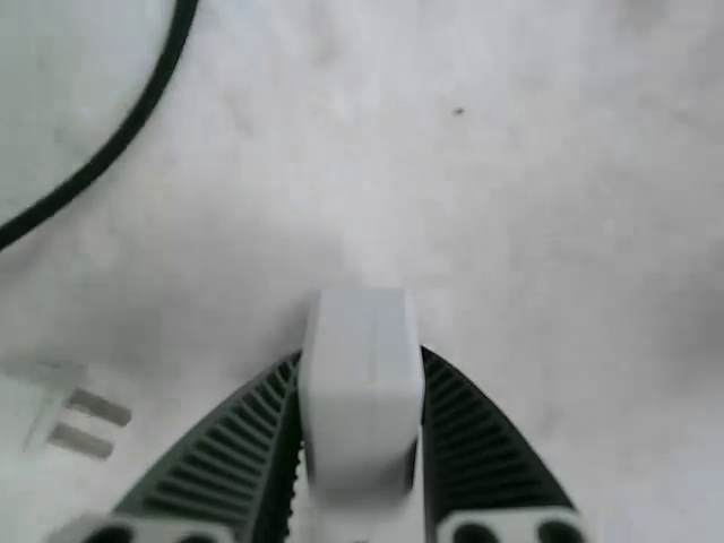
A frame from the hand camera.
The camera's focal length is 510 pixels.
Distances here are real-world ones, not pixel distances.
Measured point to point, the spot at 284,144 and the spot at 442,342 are 2.3 in apart.
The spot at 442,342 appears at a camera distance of 4.9 in.
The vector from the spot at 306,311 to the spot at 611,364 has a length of 2.9 in.
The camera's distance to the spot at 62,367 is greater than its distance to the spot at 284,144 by 1.1 in.
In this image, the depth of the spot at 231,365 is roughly 5.1 in.
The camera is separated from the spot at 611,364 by 4.9 in.
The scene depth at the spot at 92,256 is 4.6 in.
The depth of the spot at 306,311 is 4.8 in.
